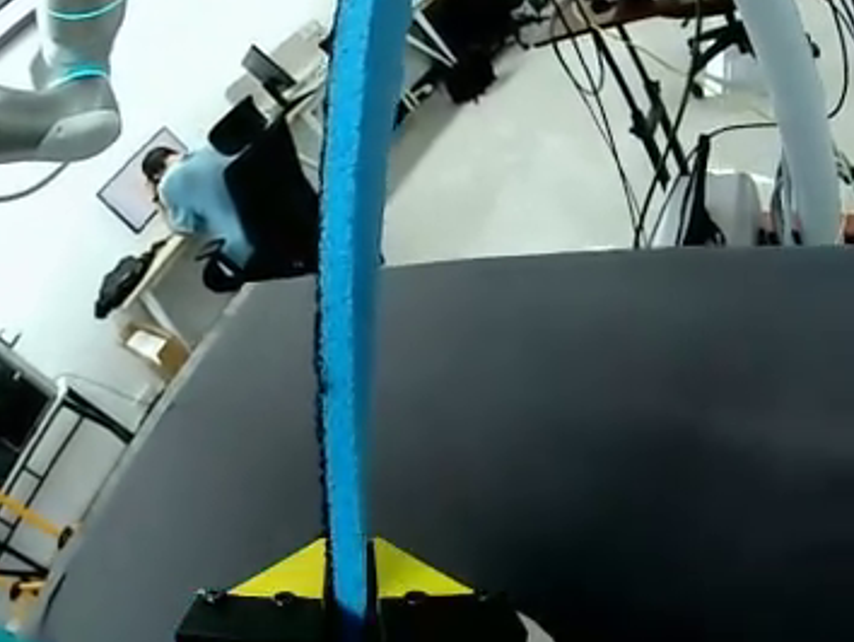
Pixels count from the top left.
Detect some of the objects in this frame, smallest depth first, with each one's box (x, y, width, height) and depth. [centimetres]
- black office chair: [203, 118, 115, 174], 207.0 cm
- cardboard box: [121, 321, 70, 60], 226.1 cm
- wooden desk: [113, 234, 78, 106], 242.6 cm
- wooden desk: [280, 72, 46, 109], 280.0 cm
- black monitor: [241, 46, 53, 63], 282.1 cm

